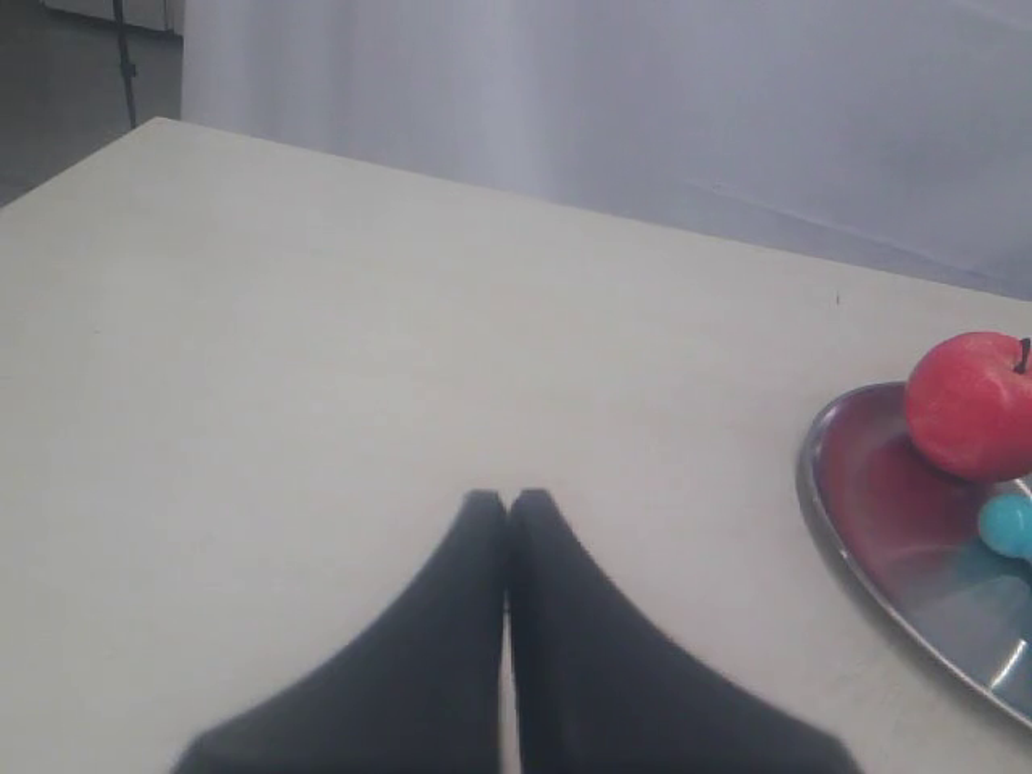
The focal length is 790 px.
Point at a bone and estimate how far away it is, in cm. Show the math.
Pixel: (1010, 523)
Endpoints: (1005, 494), (1005, 557)
Apparent span = 557 − 494 = 63 px
True span ≈ 3.0 cm
Distance = focal length × true span / apparent span = 790 × 3.0 / 63 = 37.6 cm
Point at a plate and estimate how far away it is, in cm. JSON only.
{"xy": [861, 523], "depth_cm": 38.7}
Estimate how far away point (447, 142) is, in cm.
106.4
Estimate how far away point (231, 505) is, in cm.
34.3
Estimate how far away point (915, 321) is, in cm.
61.4
